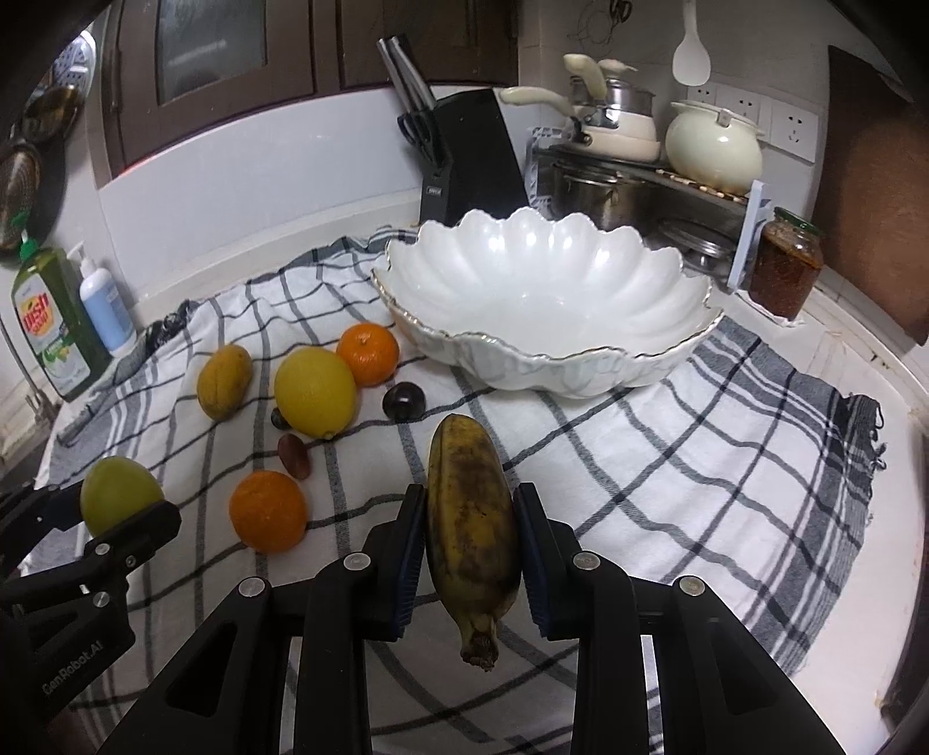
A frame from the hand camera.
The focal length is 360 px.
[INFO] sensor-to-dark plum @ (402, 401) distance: 22.7 centimetres.
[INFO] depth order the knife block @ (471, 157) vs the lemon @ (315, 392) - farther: The knife block.
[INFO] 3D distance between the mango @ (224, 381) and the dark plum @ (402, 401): 15.2 centimetres.
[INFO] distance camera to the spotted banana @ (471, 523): 9.5 centimetres.
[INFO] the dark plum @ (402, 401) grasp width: 2.9 centimetres.
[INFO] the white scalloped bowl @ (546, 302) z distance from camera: 33.3 centimetres.
